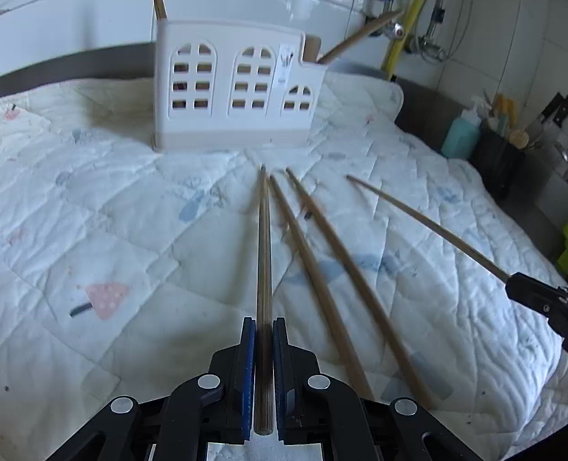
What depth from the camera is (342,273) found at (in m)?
0.187

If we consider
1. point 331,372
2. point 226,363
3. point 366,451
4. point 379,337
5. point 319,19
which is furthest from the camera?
point 319,19

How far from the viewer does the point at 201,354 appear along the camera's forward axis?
0.124m

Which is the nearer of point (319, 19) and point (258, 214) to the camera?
point (258, 214)

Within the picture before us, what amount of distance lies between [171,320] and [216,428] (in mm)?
88

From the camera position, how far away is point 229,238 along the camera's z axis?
0.190 m

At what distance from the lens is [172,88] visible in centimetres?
23.3

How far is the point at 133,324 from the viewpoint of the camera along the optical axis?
0.126 m

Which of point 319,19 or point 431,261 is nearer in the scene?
point 431,261

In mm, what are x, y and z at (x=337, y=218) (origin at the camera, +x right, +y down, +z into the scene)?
(45, -10, 234)

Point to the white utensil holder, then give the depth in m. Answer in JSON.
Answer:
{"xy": [236, 88], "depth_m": 0.258}

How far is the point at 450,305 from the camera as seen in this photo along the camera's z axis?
0.184 meters

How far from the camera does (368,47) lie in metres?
0.458

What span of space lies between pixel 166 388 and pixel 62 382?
0.182 ft

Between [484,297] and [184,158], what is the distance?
31.1 centimetres

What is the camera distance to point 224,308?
148 mm

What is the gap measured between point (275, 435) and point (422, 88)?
27.61 inches

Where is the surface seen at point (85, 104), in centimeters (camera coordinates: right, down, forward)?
(-26.7, -18.3, 29.0)
